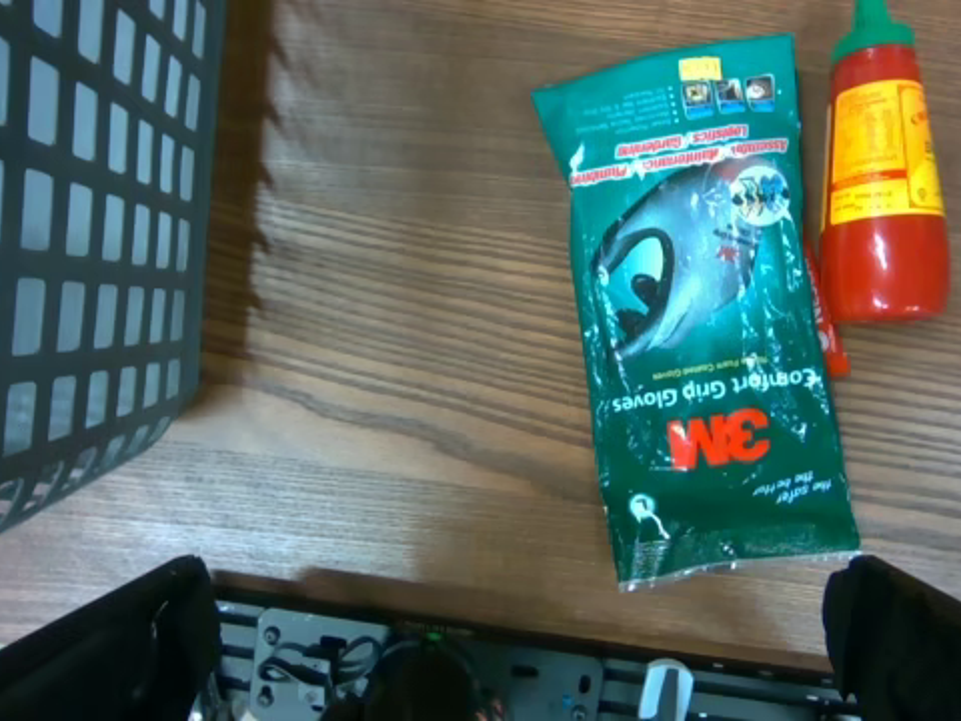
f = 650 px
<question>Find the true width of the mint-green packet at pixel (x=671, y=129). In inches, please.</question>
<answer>4.9</answer>
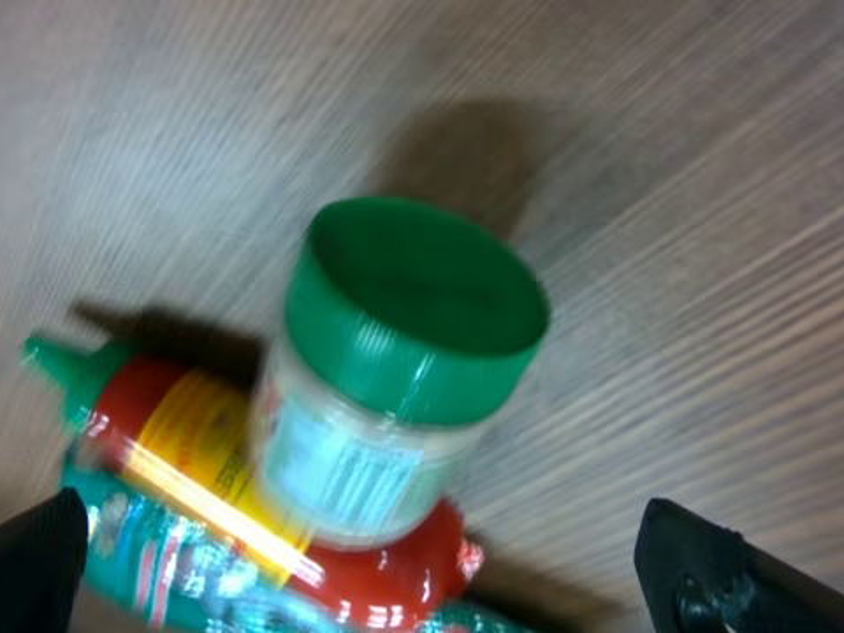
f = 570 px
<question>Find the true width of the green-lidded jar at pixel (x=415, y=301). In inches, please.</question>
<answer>2.2</answer>
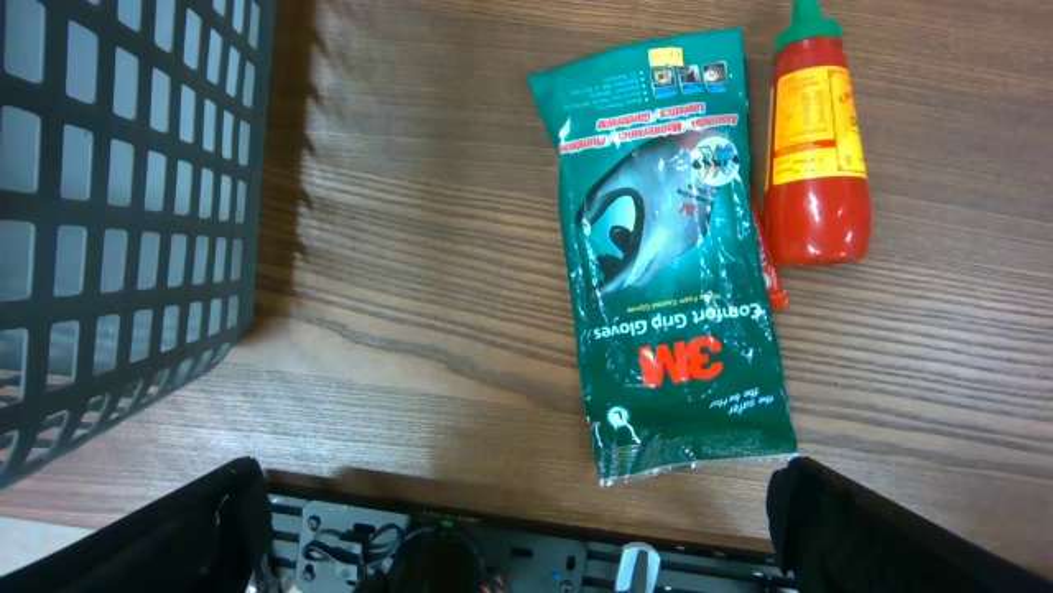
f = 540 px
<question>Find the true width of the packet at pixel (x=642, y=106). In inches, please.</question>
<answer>4.9</answer>
